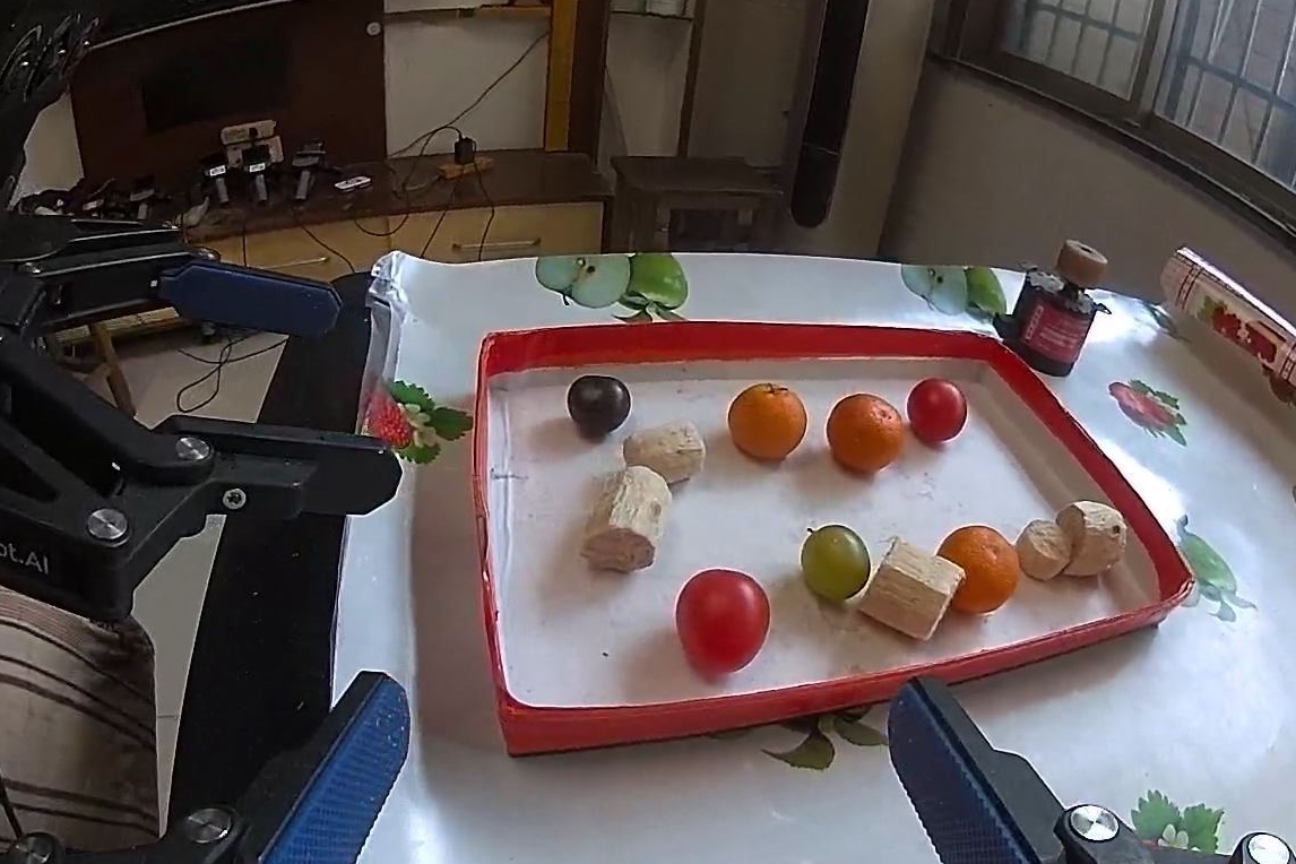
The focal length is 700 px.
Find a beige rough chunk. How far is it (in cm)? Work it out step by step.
Position in the image: (629, 516)
Edges: (613, 570), (643, 467)
Span in the image = √((643 - 613)² + (570 - 467)²) = 107 px
Actual span ≈ 3.9 cm
Depth = focal length · actual span / span in the image = 700 · 3.9 / 107 = 25.5 cm
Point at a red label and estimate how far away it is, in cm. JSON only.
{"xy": [1056, 333], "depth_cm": 40.1}
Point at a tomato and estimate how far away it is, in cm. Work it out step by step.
Position in the image: (724, 608)
Edges: (722, 569), (722, 675)
Span in the image = 675 - 569 = 106 px
Actual span ≈ 3.4 cm
Depth = focal length · actual span / span in the image = 700 · 3.4 / 106 = 22.5 cm
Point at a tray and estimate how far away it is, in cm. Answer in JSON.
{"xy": [585, 659], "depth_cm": 22.8}
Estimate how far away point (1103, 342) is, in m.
0.478
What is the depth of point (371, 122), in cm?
175.6
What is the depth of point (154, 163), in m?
1.565
